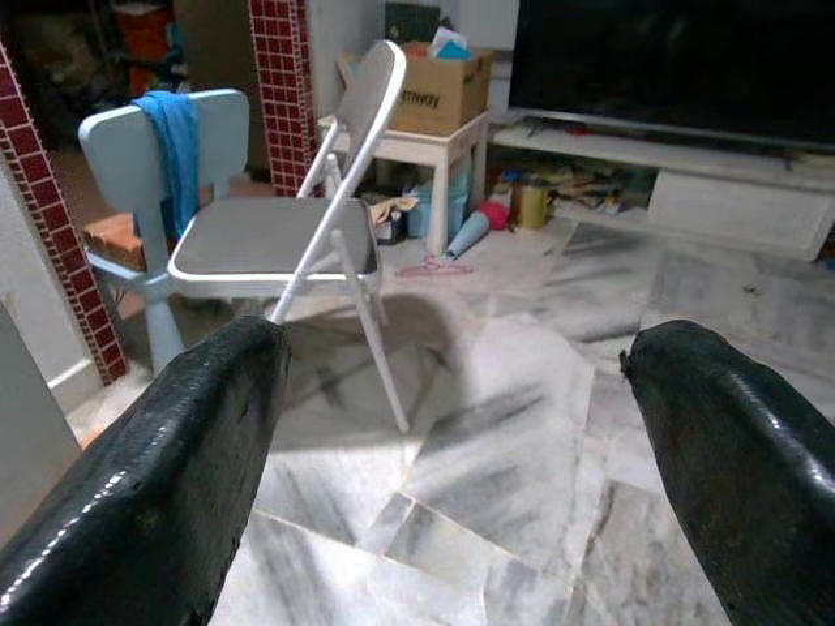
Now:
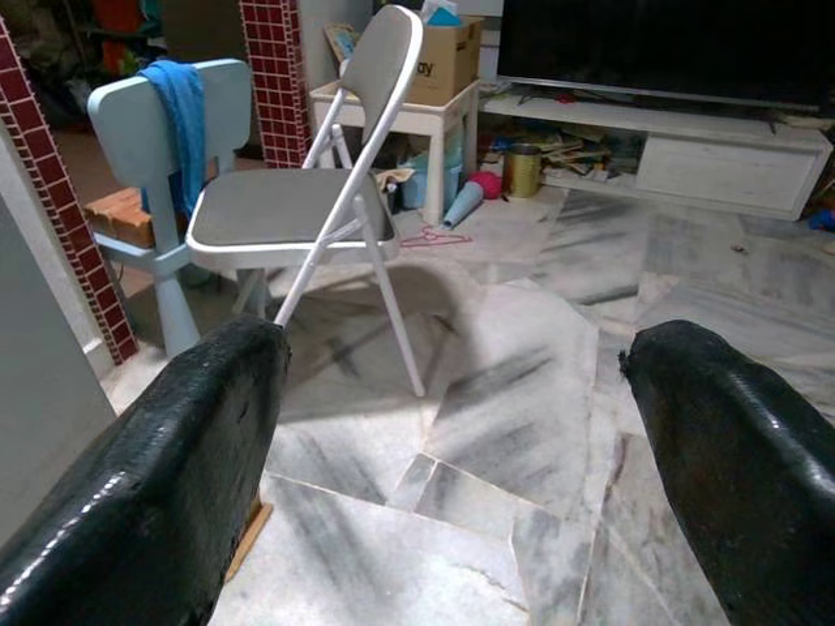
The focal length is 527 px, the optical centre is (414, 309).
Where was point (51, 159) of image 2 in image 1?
[47, 183]
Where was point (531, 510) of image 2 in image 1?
[507, 560]
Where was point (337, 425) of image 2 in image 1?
[316, 458]
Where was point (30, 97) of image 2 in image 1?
[28, 123]
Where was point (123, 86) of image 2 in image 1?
[115, 115]
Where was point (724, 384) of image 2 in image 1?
on the gripper
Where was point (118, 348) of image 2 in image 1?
[107, 369]
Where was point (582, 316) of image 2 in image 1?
[579, 354]
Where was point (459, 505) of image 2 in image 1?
[432, 550]
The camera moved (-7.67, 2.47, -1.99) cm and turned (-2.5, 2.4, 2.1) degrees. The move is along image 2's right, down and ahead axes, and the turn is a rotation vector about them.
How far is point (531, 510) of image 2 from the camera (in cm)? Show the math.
Match in image 1: (507, 560)
Lens distortion: small
With the camera's turn undone = (507, 560) rotated by (2.5, -2.4, -2.1) degrees = (491, 528)
Shift in x = 491 - 531 = -40 px
Pixels from centre = 491 - 414 = 77 px
Depth = (focal length × move right - pixels from centre × move ahead) / shift = (527 × (-7.67) - 77 × (-1.99)) / (-40) = (-4042.09 - (-153.23)) / (-40) = -3888.86 / (-40) = 97.2 cm
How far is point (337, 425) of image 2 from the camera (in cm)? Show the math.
Match in image 1: (316, 458)
Lens distortion: small
With the camera's turn undone = (316, 458) rotated by (2.5, -2.4, -2.1) degrees = (299, 438)
Shift in x = 299 - 337 = -38 px
Pixels from centre = 299 - 414 = -115 px
Depth = (focal length × move right - pixels from centre × move ahead) / shift = (527 × (-7.67) - (-115) × (-1.99)) / (-38) = (-4042.09 - 228.85) / (-38) = -4270.94 / (-38) = 112.4 cm
